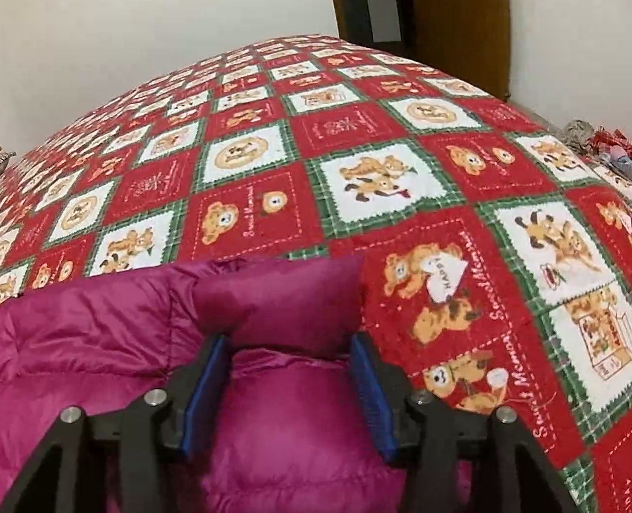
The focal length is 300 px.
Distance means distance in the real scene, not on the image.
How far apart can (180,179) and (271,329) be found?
195 mm

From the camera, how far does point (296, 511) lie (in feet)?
0.196

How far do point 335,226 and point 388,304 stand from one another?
59mm

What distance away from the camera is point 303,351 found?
0.366 ft

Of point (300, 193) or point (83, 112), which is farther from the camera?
point (83, 112)

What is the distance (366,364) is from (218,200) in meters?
0.168

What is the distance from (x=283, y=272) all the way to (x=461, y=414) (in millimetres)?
84

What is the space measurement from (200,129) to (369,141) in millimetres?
206

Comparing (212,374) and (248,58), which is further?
(248,58)

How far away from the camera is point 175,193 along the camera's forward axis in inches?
9.08

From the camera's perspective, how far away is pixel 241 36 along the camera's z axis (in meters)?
1.461

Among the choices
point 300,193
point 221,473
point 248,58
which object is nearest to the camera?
point 221,473

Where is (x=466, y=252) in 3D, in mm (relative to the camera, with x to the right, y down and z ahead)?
(80, -3, 146)

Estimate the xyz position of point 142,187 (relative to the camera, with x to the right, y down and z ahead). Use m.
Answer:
(-0.166, -0.069, 0.251)

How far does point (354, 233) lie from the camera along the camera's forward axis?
6.64 inches

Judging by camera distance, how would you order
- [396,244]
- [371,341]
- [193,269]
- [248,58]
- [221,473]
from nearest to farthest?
[221,473], [371,341], [193,269], [396,244], [248,58]

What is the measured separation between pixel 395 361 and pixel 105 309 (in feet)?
0.409

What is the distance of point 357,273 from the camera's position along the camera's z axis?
0.122m

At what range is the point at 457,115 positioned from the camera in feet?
0.823

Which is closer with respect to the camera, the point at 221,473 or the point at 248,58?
the point at 221,473

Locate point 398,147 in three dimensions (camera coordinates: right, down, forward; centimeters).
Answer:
(6.6, -8.5, 22.1)

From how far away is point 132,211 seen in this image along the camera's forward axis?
0.225 meters

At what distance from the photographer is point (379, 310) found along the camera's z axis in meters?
0.133
